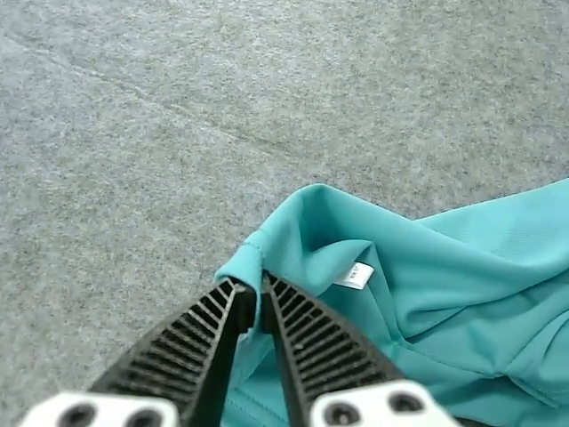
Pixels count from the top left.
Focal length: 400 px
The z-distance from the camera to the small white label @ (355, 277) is 174 millimeters.
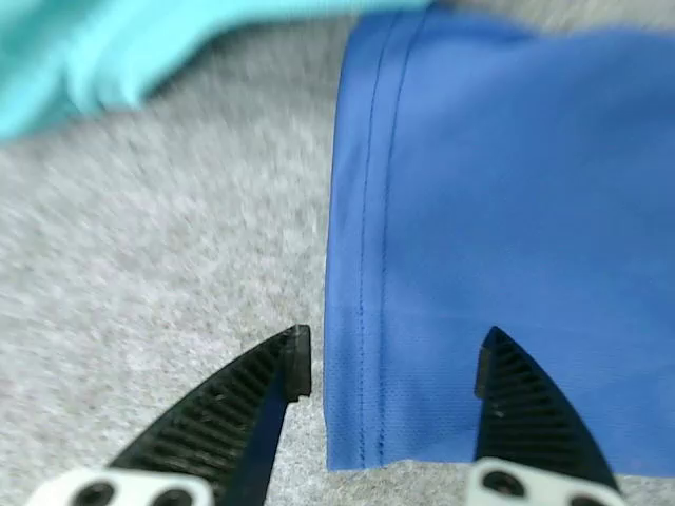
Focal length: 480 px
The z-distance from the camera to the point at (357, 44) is 147 millimeters.
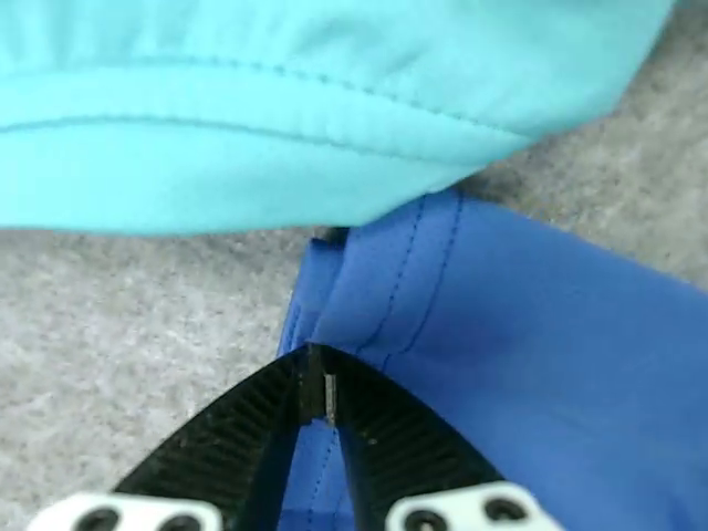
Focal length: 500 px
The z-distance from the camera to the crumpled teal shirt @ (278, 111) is 60 millimeters.
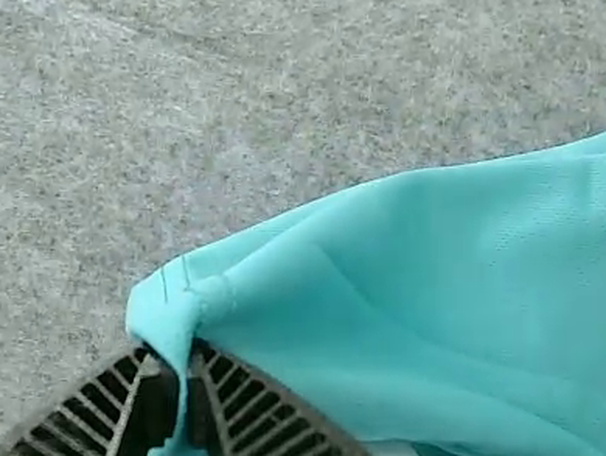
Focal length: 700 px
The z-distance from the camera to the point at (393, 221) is 184 millimeters.
